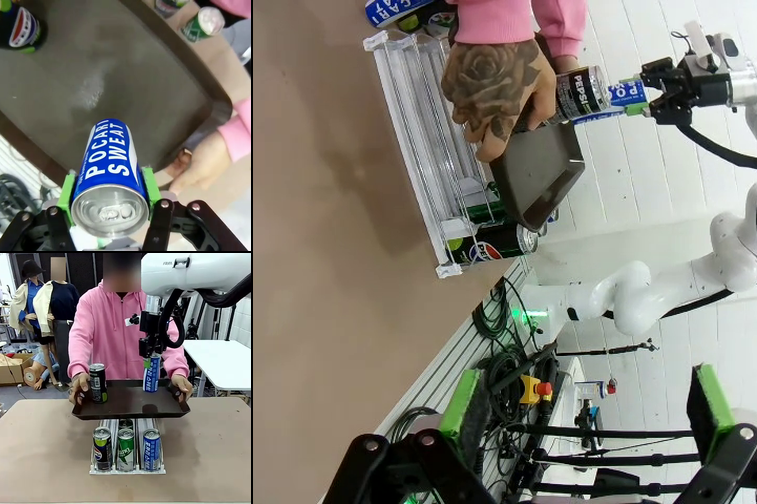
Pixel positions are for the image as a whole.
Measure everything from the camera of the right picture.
Operator: So is point (424, 73) further from the camera than 0.25m, would you say?
Robot: Yes.
Operator: I'm trying to figure out if point (537, 485) or point (732, 26) is closer to the camera. Which?
Robot: Point (537, 485) is closer.
Operator: Guess how far point (712, 339) is from the lens. [m] A rough figure will do.
Robot: 2.05m, roughly.
